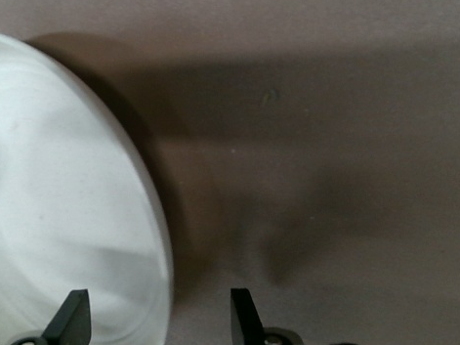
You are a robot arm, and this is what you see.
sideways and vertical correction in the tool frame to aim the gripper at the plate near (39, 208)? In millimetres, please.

72 left and 30 up

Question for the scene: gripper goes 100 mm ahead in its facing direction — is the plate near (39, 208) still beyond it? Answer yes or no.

no

